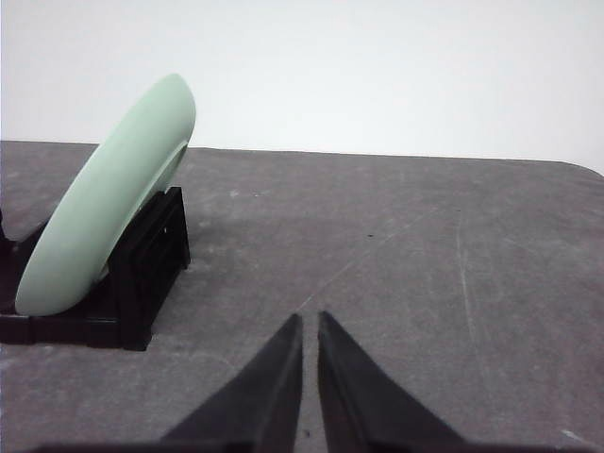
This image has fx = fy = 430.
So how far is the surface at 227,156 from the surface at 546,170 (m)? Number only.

0.50

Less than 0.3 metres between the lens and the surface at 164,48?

no

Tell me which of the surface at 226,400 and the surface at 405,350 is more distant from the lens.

surface at 405,350

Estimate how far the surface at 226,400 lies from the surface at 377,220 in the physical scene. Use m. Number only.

0.43

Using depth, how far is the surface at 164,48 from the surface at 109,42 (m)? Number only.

0.08

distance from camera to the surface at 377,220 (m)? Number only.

0.50

